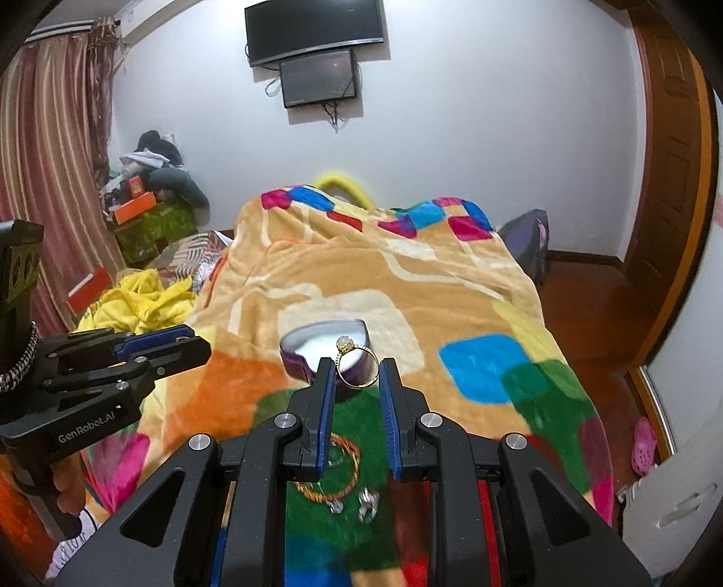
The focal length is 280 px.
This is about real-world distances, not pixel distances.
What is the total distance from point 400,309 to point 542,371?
0.204 meters

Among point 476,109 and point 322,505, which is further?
point 476,109

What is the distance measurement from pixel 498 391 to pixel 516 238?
1314 millimetres

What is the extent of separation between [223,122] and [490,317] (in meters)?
1.760

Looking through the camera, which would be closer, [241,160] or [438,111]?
[438,111]

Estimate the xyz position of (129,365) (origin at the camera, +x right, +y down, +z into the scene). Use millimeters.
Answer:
(-111, 34, 104)

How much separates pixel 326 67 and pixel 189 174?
1.088 metres

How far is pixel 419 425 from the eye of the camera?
2.93 inches

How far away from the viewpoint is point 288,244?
0.665m

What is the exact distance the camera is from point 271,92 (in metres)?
1.196

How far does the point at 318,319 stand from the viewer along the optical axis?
37.9 centimetres

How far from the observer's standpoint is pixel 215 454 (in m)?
0.063

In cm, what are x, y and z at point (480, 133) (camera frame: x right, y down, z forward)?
(67.9, -87.7, 118.4)

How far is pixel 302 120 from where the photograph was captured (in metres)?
1.290

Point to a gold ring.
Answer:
(357,364)

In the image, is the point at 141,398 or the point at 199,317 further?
the point at 199,317

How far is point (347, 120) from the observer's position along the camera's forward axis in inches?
49.88

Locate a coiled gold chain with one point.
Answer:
(344, 470)

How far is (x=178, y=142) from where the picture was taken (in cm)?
139.7

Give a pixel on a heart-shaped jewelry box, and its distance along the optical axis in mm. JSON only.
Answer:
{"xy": [326, 346], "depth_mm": 313}
